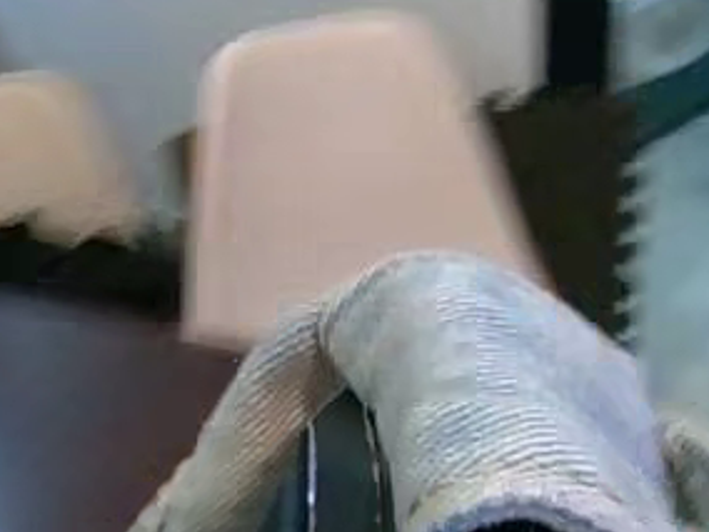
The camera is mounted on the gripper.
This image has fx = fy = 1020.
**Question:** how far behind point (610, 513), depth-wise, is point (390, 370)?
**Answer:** 1.1 in

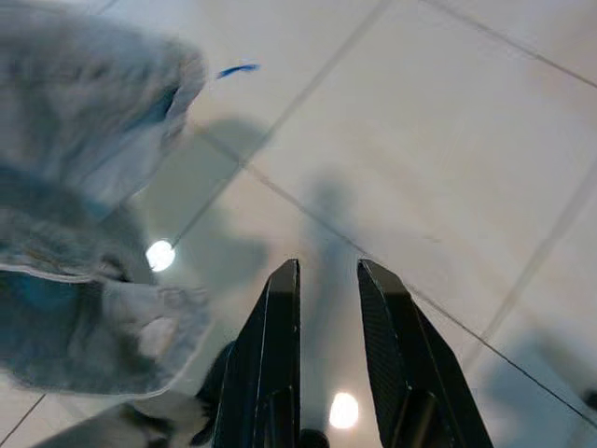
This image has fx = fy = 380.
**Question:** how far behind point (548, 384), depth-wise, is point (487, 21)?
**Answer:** 8.4 in

